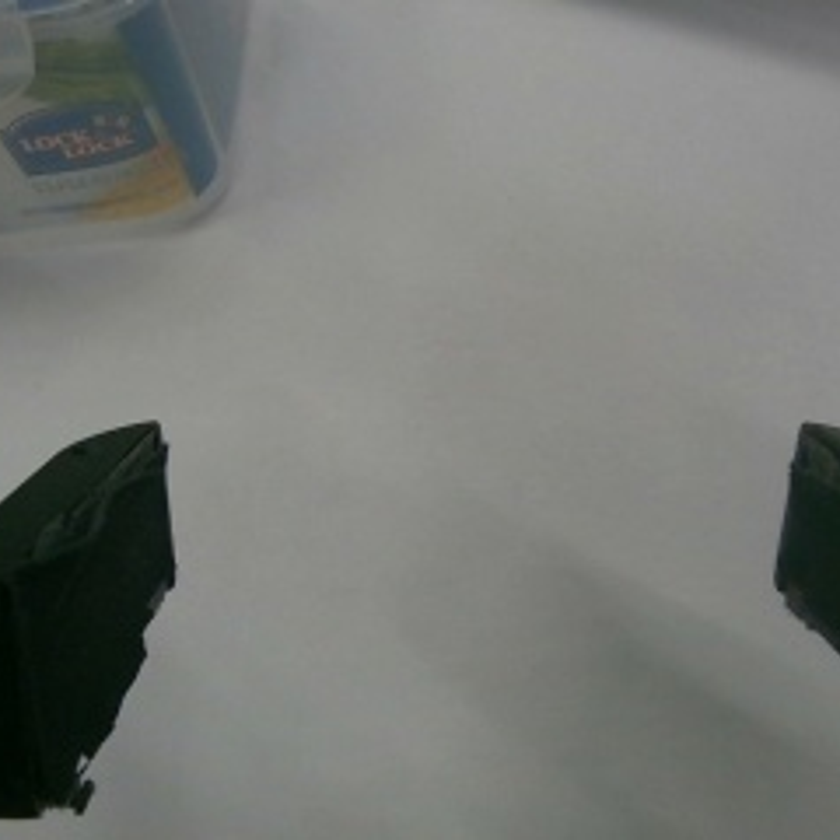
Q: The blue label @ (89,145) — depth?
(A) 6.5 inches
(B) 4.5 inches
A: A
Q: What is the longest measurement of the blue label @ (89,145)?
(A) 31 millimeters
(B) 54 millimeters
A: A
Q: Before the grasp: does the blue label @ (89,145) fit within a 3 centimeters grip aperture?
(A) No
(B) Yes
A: B
